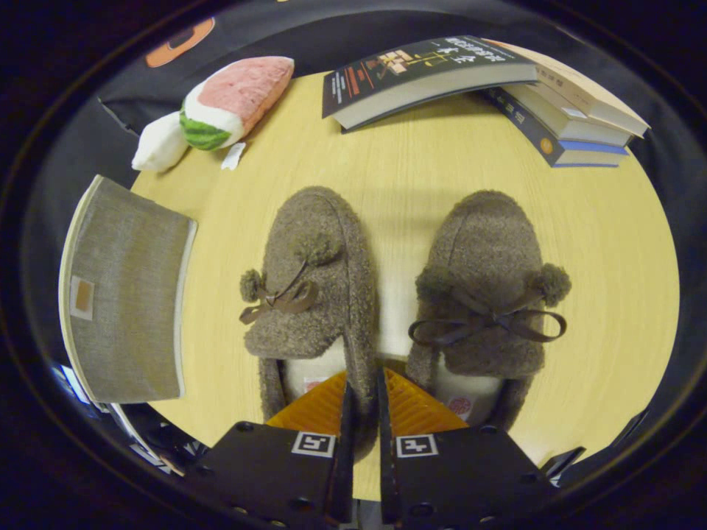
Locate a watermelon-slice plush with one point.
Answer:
(225, 107)

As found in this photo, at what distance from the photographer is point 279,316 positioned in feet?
0.398

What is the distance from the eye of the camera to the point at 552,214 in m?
0.161

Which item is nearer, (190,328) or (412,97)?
(412,97)

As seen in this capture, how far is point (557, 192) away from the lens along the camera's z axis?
0.165 metres

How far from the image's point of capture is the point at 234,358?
0.615 ft

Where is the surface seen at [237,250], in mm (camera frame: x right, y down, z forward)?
(-118, -17, 219)

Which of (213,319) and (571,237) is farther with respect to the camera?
(213,319)

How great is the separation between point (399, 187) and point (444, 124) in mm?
131

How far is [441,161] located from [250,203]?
0.206 meters

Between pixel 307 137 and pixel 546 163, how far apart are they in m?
0.293

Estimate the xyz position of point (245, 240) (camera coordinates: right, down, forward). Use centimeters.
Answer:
(-10.9, -2.8, 22.1)

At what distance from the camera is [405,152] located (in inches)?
8.49

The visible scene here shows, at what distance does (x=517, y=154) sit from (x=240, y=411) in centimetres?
42.8

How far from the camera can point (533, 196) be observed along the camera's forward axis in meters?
0.171

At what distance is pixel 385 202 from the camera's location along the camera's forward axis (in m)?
0.200

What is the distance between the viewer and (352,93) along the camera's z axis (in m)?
0.202
